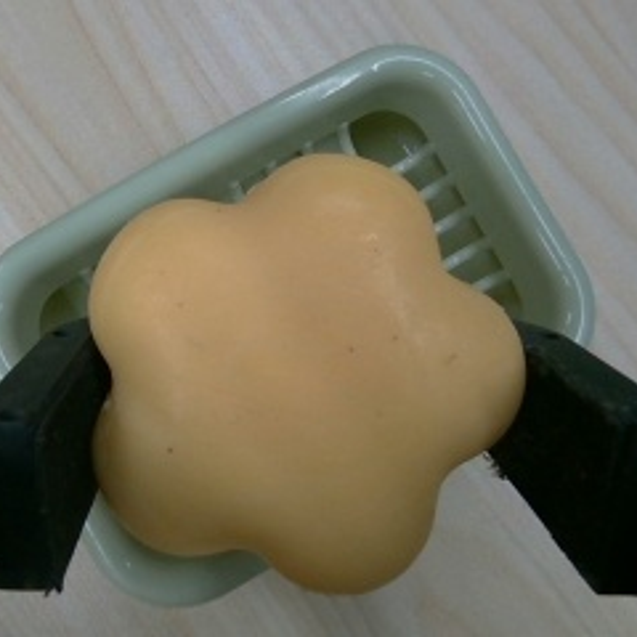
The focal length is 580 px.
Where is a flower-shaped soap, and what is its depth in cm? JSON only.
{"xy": [314, 362], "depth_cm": 7.4}
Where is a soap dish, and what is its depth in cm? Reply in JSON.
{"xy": [394, 110], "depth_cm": 13.6}
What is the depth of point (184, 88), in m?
0.154
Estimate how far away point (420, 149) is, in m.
0.141
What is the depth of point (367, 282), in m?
0.074
